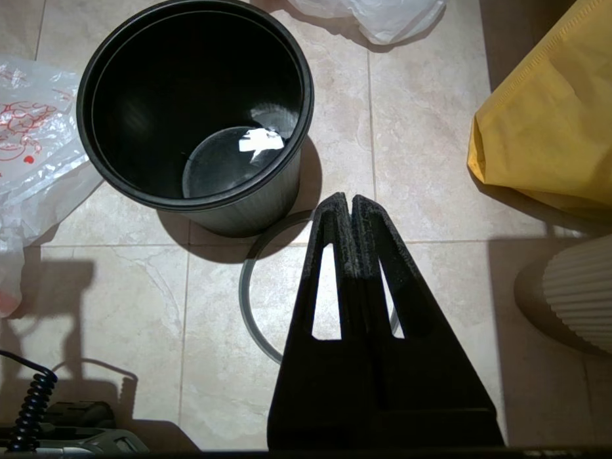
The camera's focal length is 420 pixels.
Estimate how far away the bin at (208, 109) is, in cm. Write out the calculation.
True size ≈ 26.2 cm
Edges: (88, 62), (302, 146)
Apparent size = √((302 − 88)² + (146 − 62)²) = 230 px
Depth = focal length × true size / apparent size = 420 × 26.2 / 230 = 47.8 cm
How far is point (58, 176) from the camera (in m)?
0.68
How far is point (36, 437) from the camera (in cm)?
38.1
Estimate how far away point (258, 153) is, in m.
0.70
